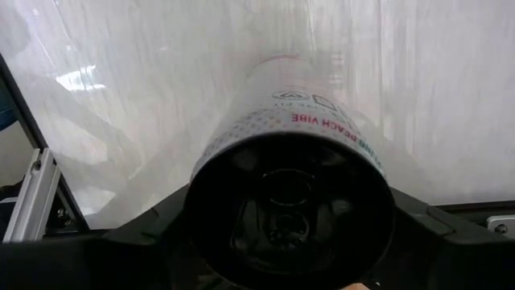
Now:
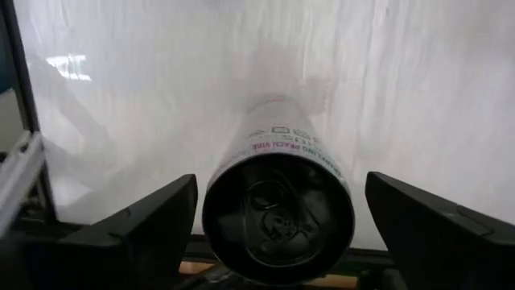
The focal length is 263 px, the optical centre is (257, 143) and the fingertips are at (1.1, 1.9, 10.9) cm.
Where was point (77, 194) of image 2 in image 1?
[101, 202]
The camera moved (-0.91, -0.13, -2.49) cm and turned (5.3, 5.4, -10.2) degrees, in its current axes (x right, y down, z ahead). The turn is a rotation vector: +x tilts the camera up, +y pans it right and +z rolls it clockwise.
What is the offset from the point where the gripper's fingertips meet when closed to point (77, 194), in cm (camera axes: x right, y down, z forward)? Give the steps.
In image 1: (101, 202)
Lens distortion: small
With the camera's turn undone = (101, 202) rotated by (-5.3, -5.4, 10.2) degrees = (50, 199)
Shift in x = 50 - 77 = -27 px
Pixels from centre = 50 - 257 = -207 px
Depth = (focal length * move right - pixels from centre * move ahead) / shift = (263 * (-0.91) - (-207) * (-2.49)) / (-27) = (-239.33 - 515.43) / (-27) = -754.76 / (-27) = 28.0 cm
Right of the camera: about -19.4 cm
Down from the camera: about 5.4 cm
From the fingertips = (right, down, depth) - fingertips = (-19.4, 5.4, 28.0) - (1.1, 1.9, 10.9) = (-20.5, 3.5, 17.1) cm
Between the fingers? no
